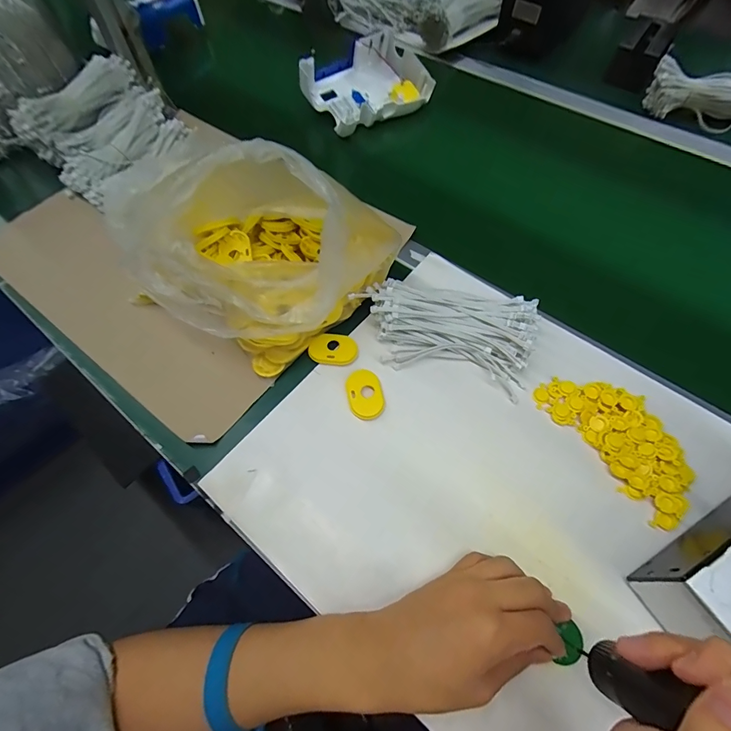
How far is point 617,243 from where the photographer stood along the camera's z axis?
829mm

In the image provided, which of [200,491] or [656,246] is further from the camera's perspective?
[656,246]

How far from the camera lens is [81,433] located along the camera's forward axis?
3.503 ft

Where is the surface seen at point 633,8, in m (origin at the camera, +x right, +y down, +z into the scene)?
(0.686, -0.915, 1.018)

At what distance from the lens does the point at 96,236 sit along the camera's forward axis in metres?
0.655

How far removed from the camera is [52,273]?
0.665m

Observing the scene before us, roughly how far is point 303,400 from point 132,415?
17.8cm

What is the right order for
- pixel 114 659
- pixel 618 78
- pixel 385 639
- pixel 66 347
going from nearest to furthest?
1. pixel 385 639
2. pixel 114 659
3. pixel 66 347
4. pixel 618 78

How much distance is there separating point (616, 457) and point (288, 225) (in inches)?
17.22

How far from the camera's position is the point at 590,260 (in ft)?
2.806

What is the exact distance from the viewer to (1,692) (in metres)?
0.262

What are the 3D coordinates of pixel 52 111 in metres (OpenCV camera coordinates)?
(-0.456, -0.370, 0.579)

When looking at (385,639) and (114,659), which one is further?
(114,659)

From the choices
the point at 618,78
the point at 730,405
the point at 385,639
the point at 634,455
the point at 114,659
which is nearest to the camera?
the point at 385,639

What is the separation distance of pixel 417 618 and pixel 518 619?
6.8cm

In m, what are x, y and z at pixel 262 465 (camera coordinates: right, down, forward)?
(-0.102, 0.099, 0.393)

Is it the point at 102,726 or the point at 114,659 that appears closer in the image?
the point at 102,726

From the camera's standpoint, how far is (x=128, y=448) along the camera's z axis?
1.196m

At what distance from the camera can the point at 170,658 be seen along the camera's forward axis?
1.062 ft

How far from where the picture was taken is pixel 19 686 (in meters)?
0.271

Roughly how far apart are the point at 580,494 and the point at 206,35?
120.1 centimetres

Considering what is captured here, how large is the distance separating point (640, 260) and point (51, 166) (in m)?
1.089

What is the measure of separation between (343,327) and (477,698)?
344 mm
